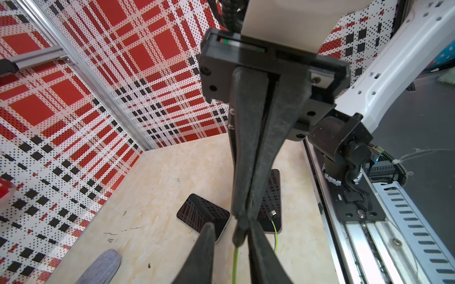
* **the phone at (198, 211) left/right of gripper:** Left.
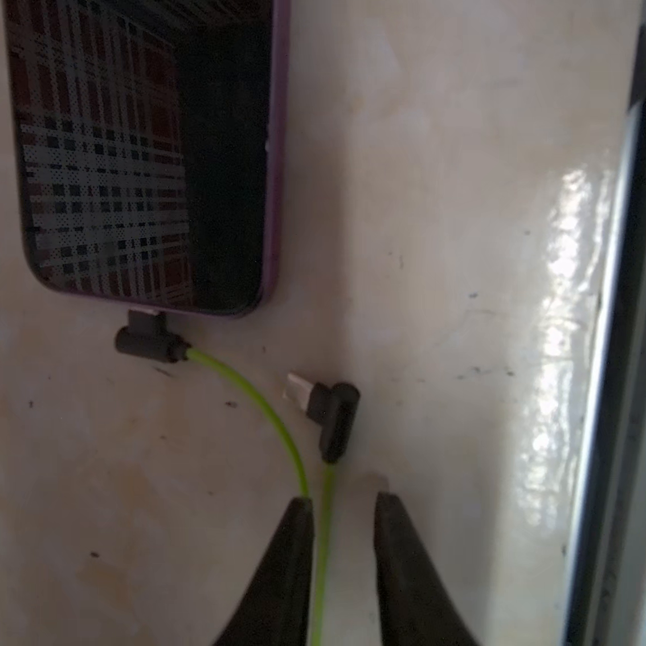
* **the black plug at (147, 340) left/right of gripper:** Left.
